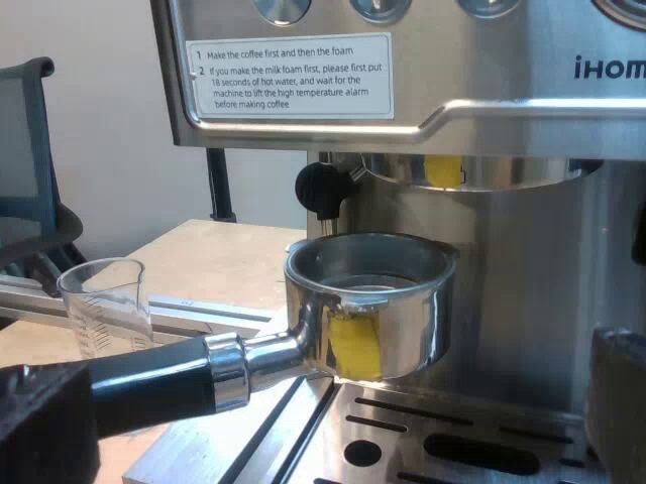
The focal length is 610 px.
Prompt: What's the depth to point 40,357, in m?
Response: approximately 0.540 metres

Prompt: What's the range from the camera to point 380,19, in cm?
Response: approximately 18.5 centimetres

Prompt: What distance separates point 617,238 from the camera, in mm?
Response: approximately 292 millimetres

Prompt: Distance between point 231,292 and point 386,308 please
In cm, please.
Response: approximately 45.3 centimetres

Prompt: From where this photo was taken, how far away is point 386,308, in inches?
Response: approximately 7.7 inches

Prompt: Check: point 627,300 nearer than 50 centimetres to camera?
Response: yes

